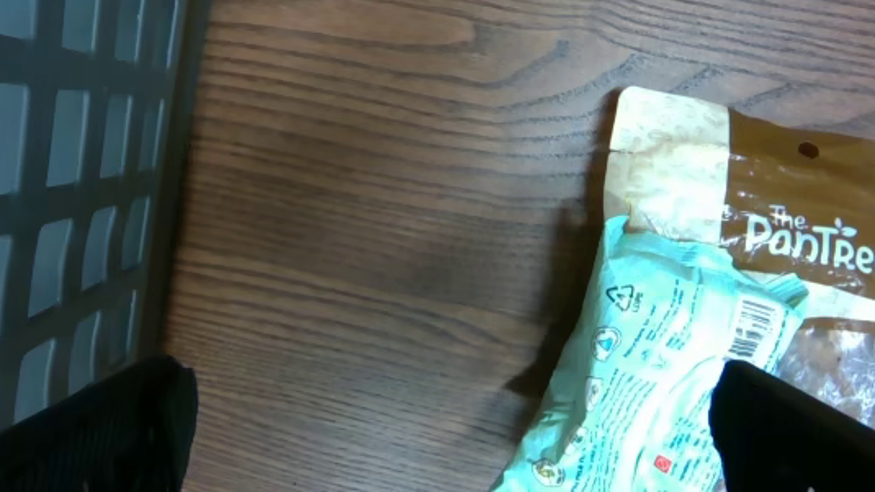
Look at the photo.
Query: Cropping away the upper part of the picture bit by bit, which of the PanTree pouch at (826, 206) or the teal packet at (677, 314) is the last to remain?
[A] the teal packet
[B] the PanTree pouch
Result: [A] the teal packet
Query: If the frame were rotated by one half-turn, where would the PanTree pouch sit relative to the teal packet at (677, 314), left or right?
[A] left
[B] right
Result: [A] left
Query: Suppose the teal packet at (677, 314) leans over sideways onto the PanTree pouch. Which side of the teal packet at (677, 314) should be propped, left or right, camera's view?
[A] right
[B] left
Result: [A] right
